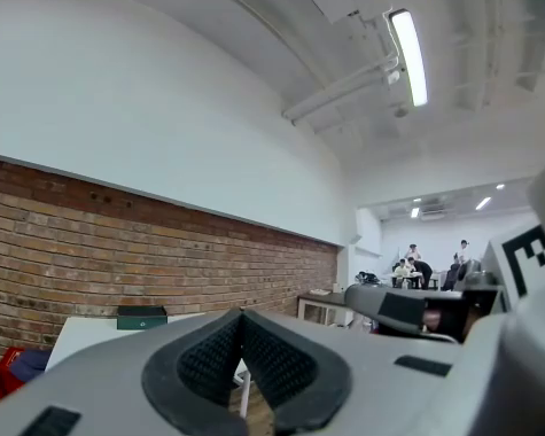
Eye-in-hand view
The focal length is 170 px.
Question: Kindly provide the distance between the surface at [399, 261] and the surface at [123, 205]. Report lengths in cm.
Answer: Roughly 860.9 cm

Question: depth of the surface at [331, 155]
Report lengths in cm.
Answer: Roughly 312.6 cm

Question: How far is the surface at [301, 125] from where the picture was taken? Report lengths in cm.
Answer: Roughly 232.7 cm

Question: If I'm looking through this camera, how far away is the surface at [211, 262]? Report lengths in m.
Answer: Roughly 1.131 m

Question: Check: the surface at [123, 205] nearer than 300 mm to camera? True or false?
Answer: False

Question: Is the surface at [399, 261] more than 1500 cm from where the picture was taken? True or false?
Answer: False

